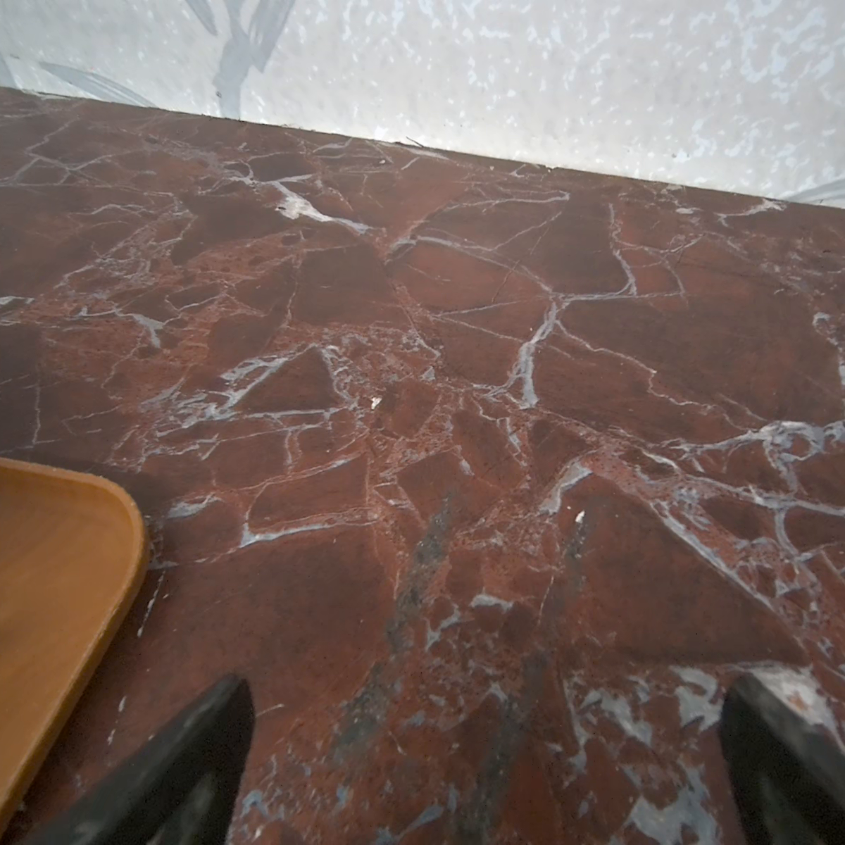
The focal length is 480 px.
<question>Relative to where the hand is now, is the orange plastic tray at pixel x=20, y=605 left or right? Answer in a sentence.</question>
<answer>To reach the orange plastic tray, the hand has to go left.</answer>
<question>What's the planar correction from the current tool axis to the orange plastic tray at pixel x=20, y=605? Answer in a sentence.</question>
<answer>The gripper should go 148 mm to the left and 31 mm down.</answer>
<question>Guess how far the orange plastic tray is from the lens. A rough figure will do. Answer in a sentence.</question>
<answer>From where the picture was taken, the orange plastic tray is about 155 mm away.</answer>
